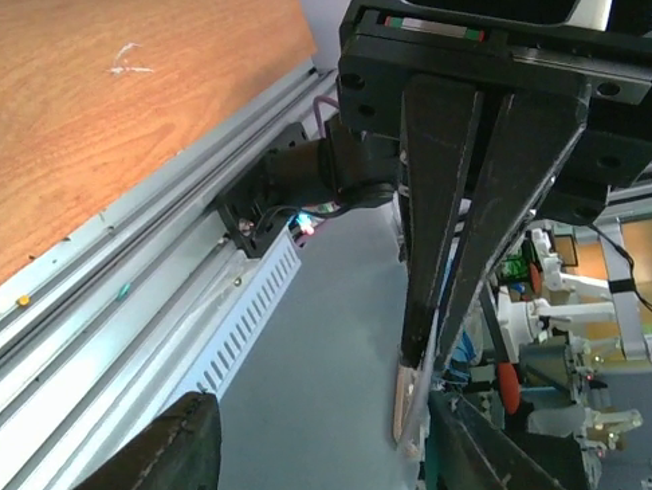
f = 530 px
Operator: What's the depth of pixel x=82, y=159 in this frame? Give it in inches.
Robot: 12.9 in.
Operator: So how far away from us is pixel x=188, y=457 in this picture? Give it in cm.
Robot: 8.1 cm.
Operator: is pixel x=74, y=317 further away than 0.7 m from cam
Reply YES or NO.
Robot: NO.
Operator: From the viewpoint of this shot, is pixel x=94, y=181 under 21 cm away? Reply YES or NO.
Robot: NO.
